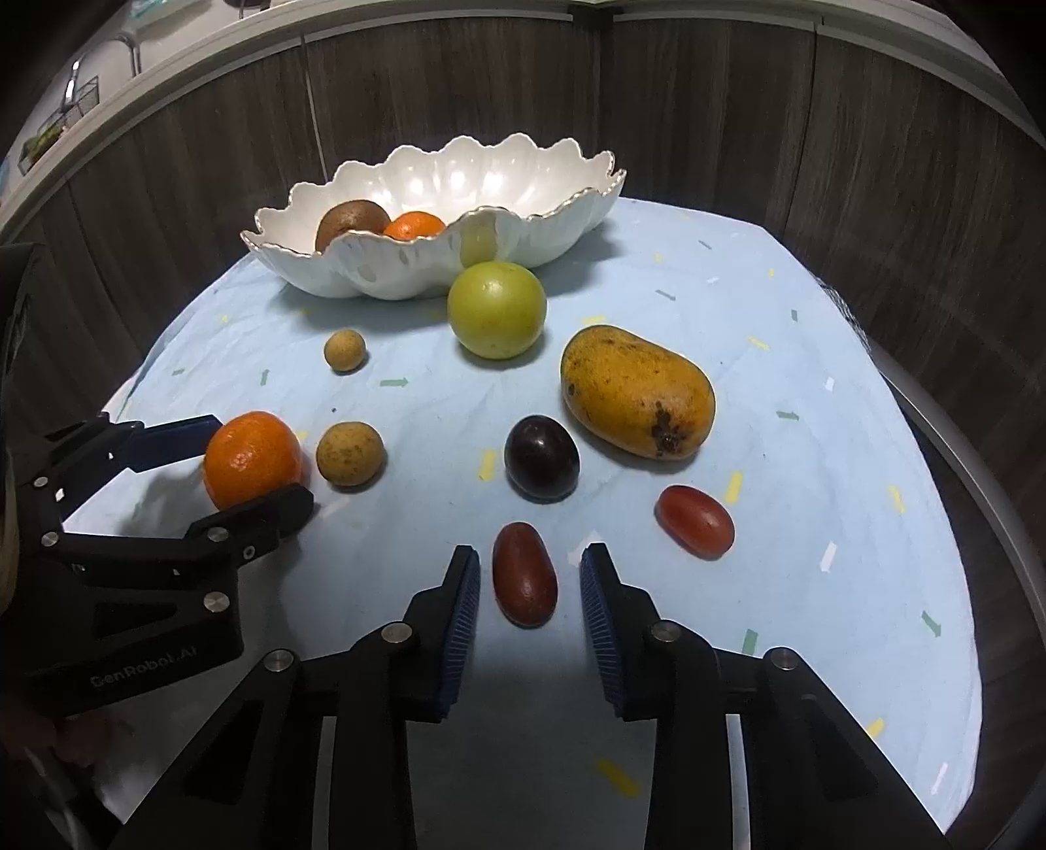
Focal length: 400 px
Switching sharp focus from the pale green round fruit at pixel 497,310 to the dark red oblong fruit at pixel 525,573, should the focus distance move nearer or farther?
nearer
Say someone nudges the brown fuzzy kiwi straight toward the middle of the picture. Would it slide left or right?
right
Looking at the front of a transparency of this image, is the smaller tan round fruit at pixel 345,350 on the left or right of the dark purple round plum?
left
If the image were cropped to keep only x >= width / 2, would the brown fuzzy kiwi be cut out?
yes
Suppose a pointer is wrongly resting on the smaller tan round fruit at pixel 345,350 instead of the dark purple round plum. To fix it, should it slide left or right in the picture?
right
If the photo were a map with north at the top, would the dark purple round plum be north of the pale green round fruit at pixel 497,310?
no
